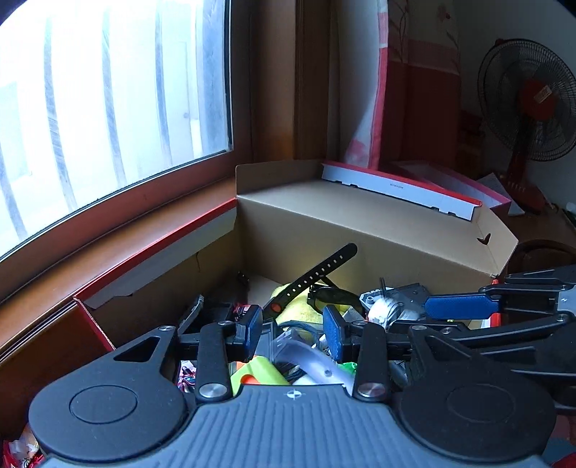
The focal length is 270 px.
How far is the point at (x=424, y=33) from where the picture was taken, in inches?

Somewhere near 17.5 in.

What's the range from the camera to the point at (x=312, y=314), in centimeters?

Maybe 28.4 cm.

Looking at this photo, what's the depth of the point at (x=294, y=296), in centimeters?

Roughly 29.8 cm from the viewpoint.

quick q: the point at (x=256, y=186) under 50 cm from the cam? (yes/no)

yes

